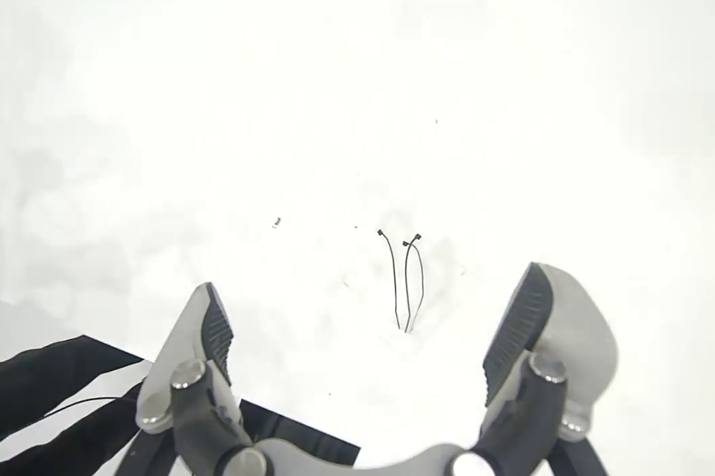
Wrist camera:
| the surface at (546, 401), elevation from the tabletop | 8.2 inches. |
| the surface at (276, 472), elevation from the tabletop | 8.9 inches. |
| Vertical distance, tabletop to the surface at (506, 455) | 8.5 inches. |
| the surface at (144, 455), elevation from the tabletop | 8.7 inches. |
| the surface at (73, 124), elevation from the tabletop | 0.0 inches. |
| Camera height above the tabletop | 10.7 inches. |
